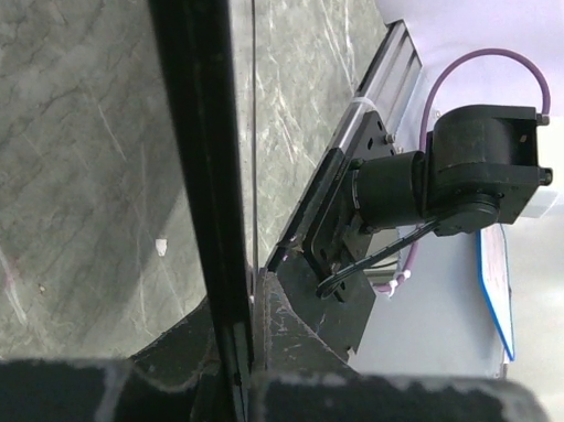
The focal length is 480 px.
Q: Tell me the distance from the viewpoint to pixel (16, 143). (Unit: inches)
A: Approximately 8.0 in.
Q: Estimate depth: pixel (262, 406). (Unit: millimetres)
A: Approximately 32 mm.
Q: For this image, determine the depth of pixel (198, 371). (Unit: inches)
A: Approximately 2.8 in.
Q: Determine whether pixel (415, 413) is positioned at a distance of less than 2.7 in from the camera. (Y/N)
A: Y.
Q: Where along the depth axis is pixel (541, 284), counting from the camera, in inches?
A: Approximately 41.2 in.
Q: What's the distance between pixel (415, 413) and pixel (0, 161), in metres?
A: Approximately 0.213 m.
